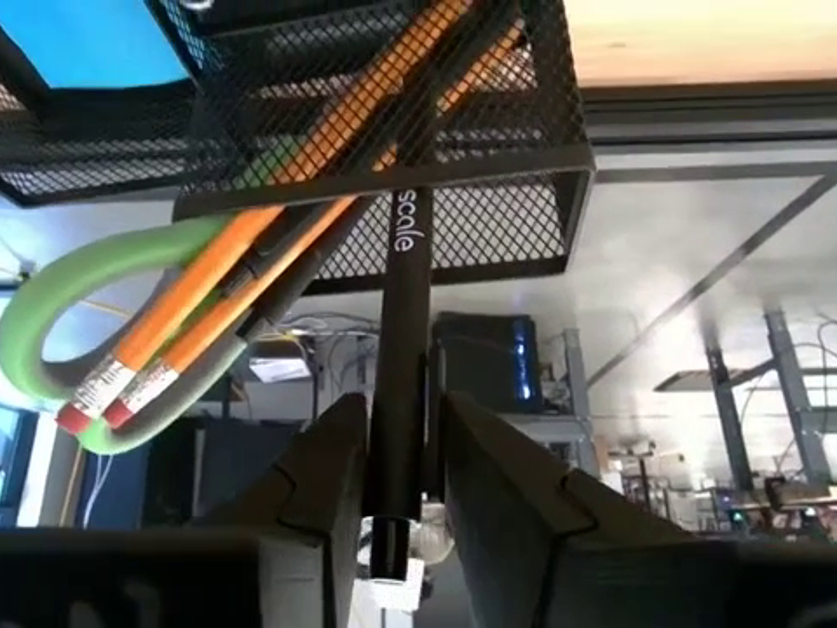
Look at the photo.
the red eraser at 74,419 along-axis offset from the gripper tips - 2.5cm.
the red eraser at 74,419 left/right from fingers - Left: 7.9cm.
